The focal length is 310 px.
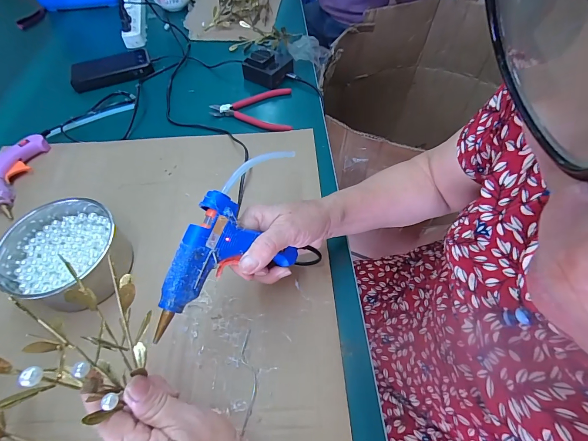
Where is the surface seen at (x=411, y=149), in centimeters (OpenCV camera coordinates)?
(19.8, -12.0, 52.0)

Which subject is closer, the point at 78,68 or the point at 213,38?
the point at 78,68

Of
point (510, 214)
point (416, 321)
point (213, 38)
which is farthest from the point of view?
point (213, 38)

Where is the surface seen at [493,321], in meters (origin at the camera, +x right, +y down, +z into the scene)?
(0.162, 0.082, 0.256)

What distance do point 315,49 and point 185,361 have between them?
61.7cm

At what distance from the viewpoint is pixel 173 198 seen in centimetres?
44.2

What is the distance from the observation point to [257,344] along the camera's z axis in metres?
0.33

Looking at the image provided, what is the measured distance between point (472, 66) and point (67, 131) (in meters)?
1.10

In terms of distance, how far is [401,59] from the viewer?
979 millimetres

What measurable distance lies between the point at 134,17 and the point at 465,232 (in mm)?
941

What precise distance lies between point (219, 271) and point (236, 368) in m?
0.12

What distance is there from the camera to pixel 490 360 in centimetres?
25.4

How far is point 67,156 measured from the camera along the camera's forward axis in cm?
49.7

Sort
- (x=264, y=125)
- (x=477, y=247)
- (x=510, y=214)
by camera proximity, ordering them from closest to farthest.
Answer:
(x=510, y=214), (x=477, y=247), (x=264, y=125)

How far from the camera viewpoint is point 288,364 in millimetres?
319

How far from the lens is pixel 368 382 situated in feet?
1.04

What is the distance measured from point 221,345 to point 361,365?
0.15 m

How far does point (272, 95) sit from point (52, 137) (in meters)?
0.40

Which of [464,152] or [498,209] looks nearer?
[498,209]

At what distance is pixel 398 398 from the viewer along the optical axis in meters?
0.44

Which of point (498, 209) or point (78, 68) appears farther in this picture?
point (78, 68)

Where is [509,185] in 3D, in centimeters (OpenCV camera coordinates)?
(16.9, -2.8, 24.3)

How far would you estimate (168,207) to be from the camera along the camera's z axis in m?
0.44
